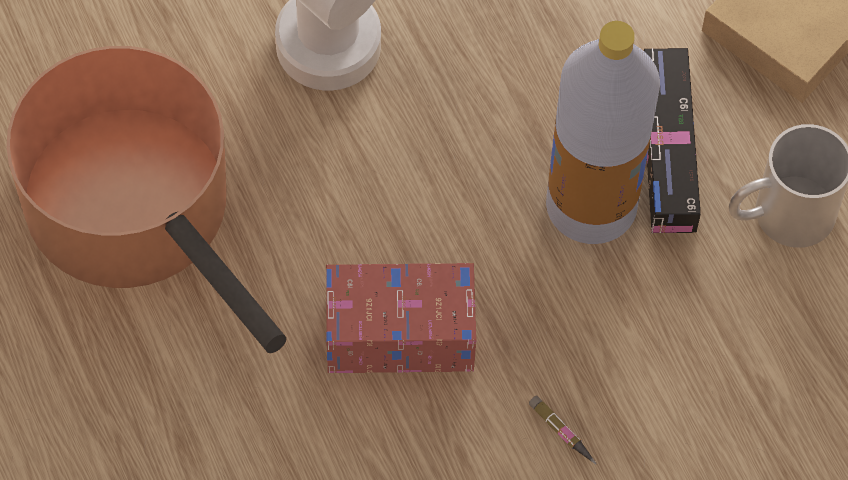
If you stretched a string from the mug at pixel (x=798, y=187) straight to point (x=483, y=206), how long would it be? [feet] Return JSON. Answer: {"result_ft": 1.0}
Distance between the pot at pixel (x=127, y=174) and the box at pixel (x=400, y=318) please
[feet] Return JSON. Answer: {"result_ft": 1.1}
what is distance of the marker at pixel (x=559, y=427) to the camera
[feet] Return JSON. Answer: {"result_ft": 8.4}
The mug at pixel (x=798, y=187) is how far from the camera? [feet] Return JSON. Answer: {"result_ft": 8.8}
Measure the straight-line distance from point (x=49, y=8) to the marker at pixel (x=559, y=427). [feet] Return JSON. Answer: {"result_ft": 2.2}
